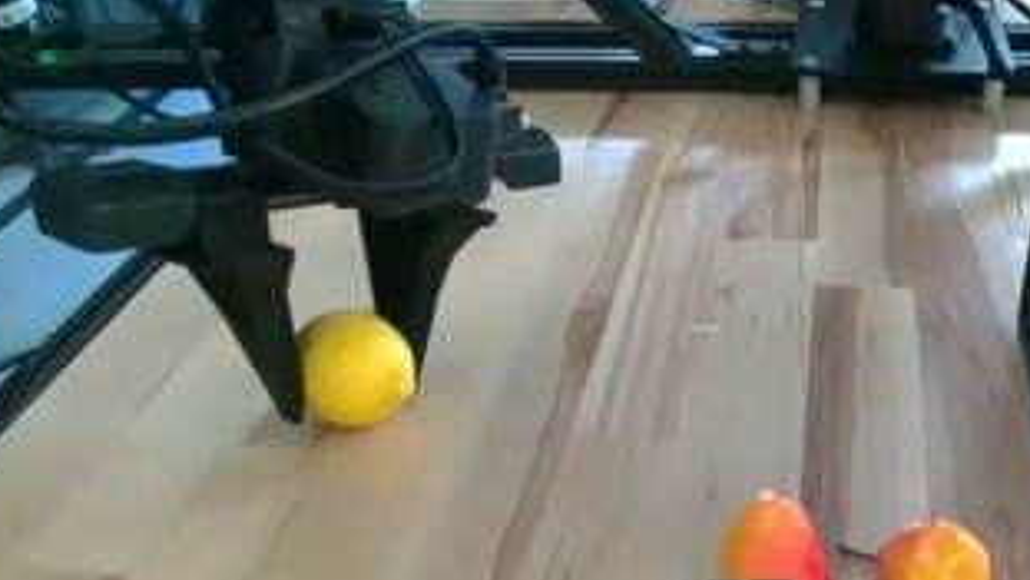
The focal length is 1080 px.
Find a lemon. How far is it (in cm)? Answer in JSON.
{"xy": [356, 366], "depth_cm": 39.4}
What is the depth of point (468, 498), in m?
0.381
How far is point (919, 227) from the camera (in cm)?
51.8
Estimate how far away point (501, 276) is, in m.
0.500
